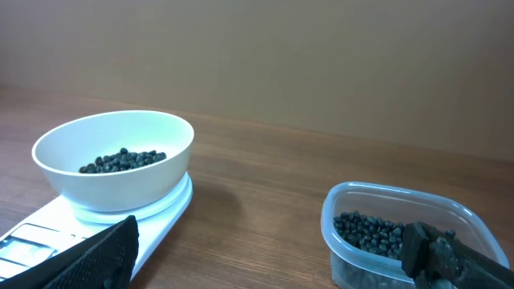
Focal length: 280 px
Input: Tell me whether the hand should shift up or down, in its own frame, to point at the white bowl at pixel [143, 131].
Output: Down.
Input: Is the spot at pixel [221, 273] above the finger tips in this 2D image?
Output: No.
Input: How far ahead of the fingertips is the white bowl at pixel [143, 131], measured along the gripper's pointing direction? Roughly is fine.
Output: Approximately 30 cm.
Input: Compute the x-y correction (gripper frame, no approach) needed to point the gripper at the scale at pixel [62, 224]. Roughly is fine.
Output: Left: 23 cm; down: 15 cm.
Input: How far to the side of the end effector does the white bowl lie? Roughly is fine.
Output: Left: 19 cm.
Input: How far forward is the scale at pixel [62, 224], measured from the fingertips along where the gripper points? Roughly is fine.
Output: Approximately 16 cm.
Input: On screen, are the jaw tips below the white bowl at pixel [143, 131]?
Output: Yes.
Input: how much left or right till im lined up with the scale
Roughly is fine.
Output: Left: 23 cm.
